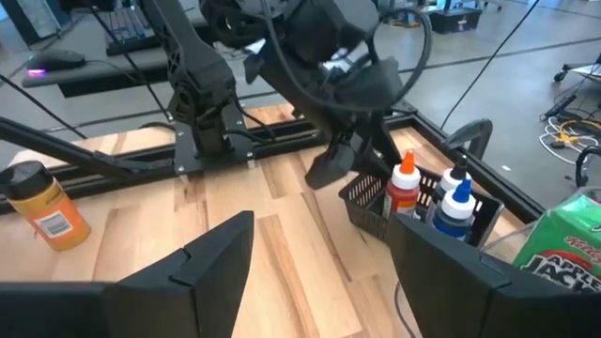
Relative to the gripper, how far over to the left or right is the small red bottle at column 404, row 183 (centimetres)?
right by 9.9
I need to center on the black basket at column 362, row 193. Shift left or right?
right
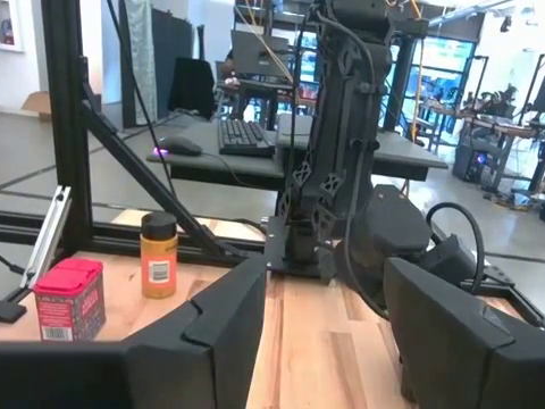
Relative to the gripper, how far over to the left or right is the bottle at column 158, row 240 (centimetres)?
left by 19.3
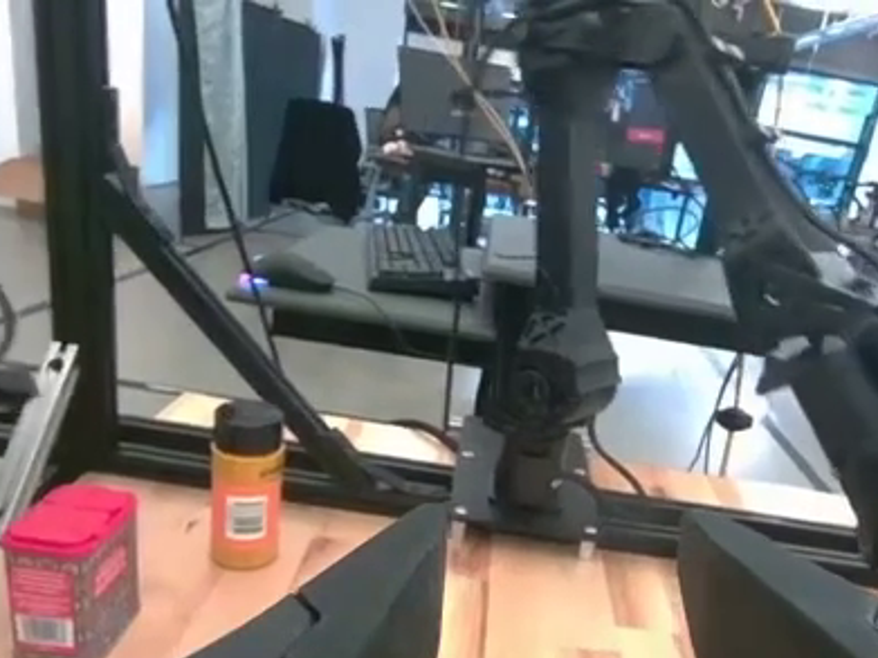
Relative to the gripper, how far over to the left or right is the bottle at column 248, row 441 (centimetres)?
left by 18.3
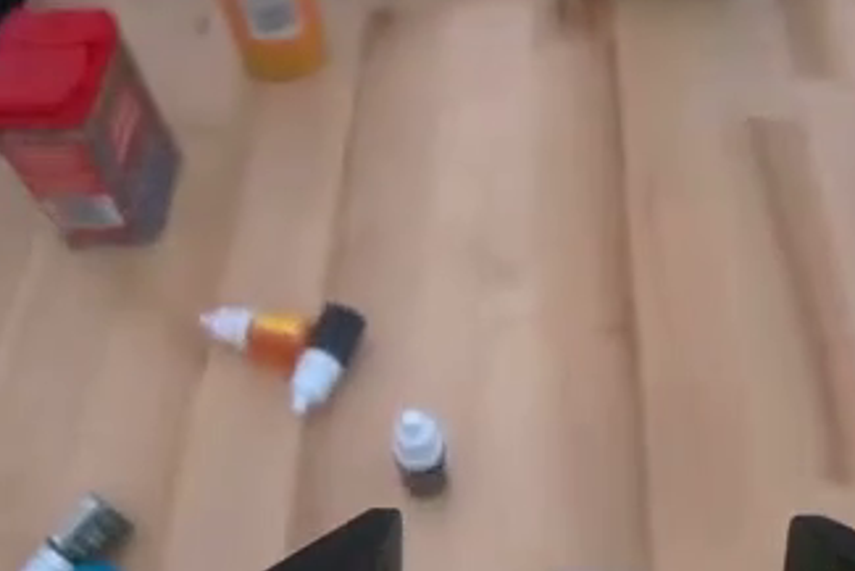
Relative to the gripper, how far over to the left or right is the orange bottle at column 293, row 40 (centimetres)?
left by 13.1
